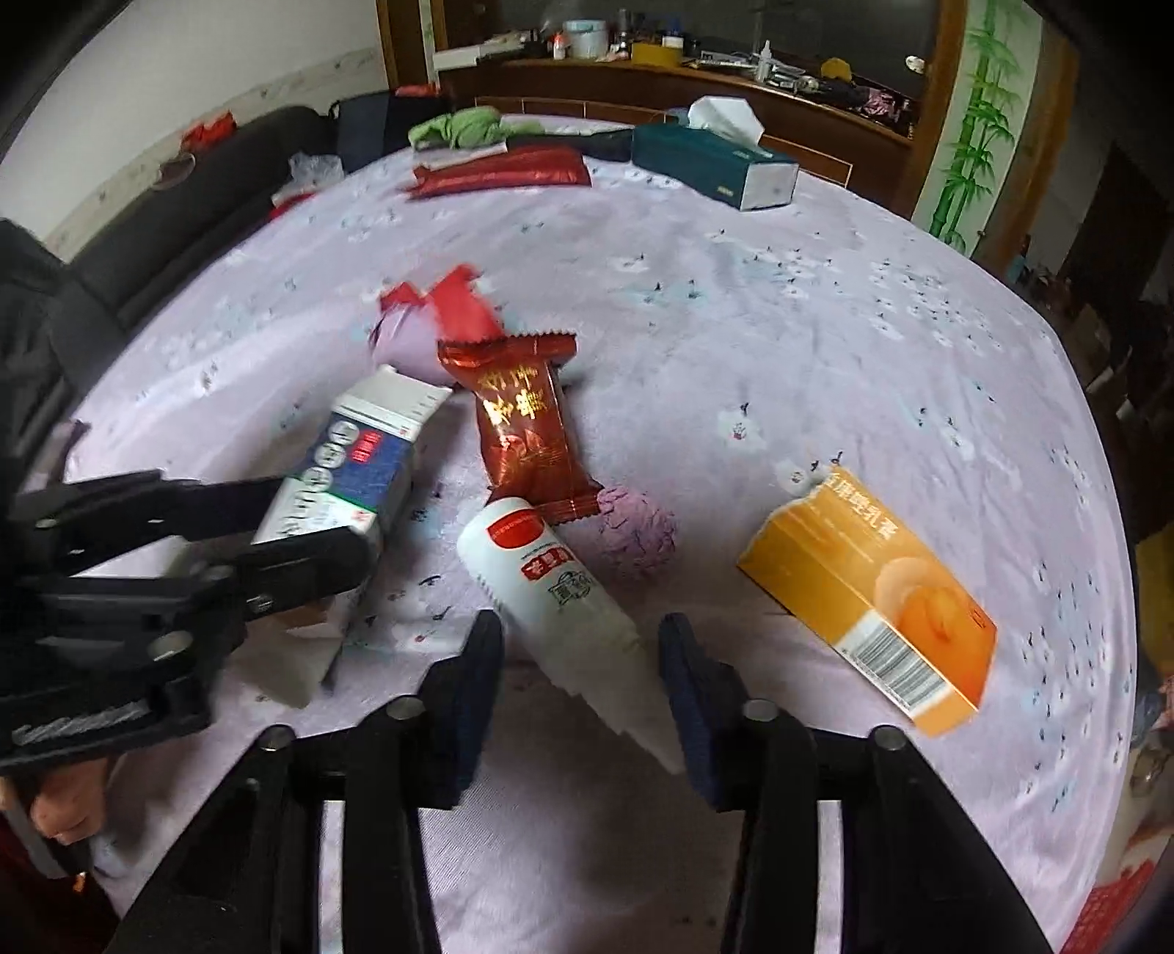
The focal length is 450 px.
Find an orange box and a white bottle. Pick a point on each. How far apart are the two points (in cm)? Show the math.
Orange box: pixel (829, 555), depth ≈ 13.0 cm
White bottle: pixel (572, 627), depth ≈ 11.5 cm
Difference across the image ≈ 8.4 cm
Depth difference = 13.0 - 11.5 = 1.5 cm
Distance = √(difference across the image² + depth difference²) = √(8.4² + 1.5²) = 8.5 cm
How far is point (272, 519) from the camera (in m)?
0.120
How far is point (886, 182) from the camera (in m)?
0.569
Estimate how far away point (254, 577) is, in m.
0.090
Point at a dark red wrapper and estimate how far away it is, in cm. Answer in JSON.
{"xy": [532, 461], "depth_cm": 15.0}
